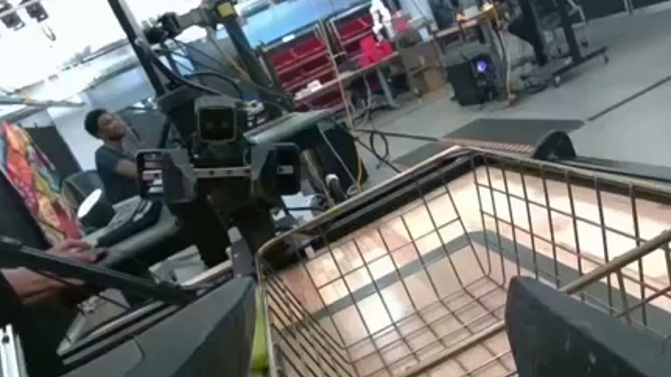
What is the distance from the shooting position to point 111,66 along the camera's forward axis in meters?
4.78

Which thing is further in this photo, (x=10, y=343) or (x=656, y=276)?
(x=10, y=343)

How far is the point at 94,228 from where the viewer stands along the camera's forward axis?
212.0 cm

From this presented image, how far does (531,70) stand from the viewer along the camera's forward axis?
4978 millimetres

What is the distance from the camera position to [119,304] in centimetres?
91.3

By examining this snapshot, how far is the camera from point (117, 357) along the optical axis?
68mm

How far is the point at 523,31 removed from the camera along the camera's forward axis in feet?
16.11

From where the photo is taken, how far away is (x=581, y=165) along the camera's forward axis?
61.0cm

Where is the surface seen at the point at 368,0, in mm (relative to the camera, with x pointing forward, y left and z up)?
(5186, -329, 1875)

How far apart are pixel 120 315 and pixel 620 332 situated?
893 millimetres

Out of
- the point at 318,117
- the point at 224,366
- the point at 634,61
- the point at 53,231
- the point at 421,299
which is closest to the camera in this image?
the point at 224,366

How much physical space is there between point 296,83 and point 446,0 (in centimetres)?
169.3

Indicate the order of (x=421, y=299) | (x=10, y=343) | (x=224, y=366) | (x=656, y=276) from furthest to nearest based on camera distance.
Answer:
(x=10, y=343)
(x=421, y=299)
(x=656, y=276)
(x=224, y=366)

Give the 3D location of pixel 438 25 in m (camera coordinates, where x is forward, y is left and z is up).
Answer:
(5.117, -1.023, 1.610)

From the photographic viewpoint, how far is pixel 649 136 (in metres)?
2.83

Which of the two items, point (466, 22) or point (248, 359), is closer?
point (248, 359)

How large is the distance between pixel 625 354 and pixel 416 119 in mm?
5402

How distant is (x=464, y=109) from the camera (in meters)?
5.05

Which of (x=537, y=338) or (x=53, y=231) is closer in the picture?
(x=537, y=338)

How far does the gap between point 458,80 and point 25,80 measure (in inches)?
158.56

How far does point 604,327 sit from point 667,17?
6.40m

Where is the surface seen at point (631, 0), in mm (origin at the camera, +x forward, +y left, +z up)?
(4932, -2853, 1806)

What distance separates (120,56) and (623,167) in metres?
4.97
